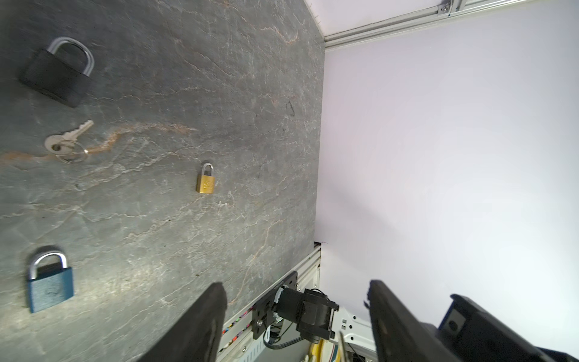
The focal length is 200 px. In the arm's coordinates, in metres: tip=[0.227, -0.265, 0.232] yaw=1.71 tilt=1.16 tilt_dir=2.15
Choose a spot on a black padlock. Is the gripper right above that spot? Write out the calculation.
Black padlock: pixel (63, 82)
Going straight down, the gripper lands at: (78, 230)
Offset right in the image ≈ -0.008 m
Offset up in the image ≈ 0.119 m
Image right, in the arm's axes = (cos(yaw), sin(yaw)) = (cos(1.71), sin(1.71)) = (-0.139, 0.990)
Image up, in the arm's axes = (-sin(yaw), cos(yaw)) = (-0.990, -0.139)
Move = offset right × image right + offset up × image up = -0.008 × (-0.139, 0.990) + 0.119 × (-0.990, -0.139) = (-0.117, -0.024) m
Goal = tip + move = (0.227, -0.265) + (-0.117, -0.024) = (0.110, -0.289) m
Length of the move = √((-0.117)² + (-0.024)²) = 0.119 m
Lined up (within 0.02 m)? 0.119 ≥ 0.02, so no
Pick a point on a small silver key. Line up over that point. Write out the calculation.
Small silver key: pixel (55, 144)
Going straight down, the gripper lands at: (78, 230)
Offset right in the image ≈ -0.011 m
Offset up in the image ≈ 0.072 m
Image right, in the arm's axes = (cos(yaw), sin(yaw)) = (cos(1.71), sin(1.71)) = (-0.139, 0.990)
Image up, in the arm's axes = (-sin(yaw), cos(yaw)) = (-0.990, -0.139)
Move = offset right × image right + offset up × image up = -0.011 × (-0.139, 0.990) + 0.072 × (-0.990, -0.139) = (-0.070, -0.021) m
Goal = tip + move = (0.227, -0.265) + (-0.070, -0.021) = (0.157, -0.286) m
Length of the move = √((-0.070)² + (-0.021)²) = 0.073 m
Lined up to begin with (within 0.02 m)? 0.073 ≥ 0.02, so no
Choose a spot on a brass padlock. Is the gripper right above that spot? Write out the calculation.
Brass padlock: pixel (206, 180)
Going straight down, the gripper lands at: (78, 230)
Offset right in the image ≈ 0.131 m
Offset up in the image ≈ 0.035 m
Image right, in the arm's axes = (cos(yaw), sin(yaw)) = (cos(1.71), sin(1.71)) = (-0.139, 0.990)
Image up, in the arm's axes = (-sin(yaw), cos(yaw)) = (-0.990, -0.139)
Move = offset right × image right + offset up × image up = 0.131 × (-0.139, 0.990) + 0.035 × (-0.990, -0.139) = (-0.053, 0.125) m
Goal = tip + move = (0.227, -0.265) + (-0.053, 0.125) = (0.174, -0.140) m
Length of the move = √((-0.053)² + 0.125²) = 0.136 m
Lined up (within 0.02 m)? 0.136 ≥ 0.02, so no
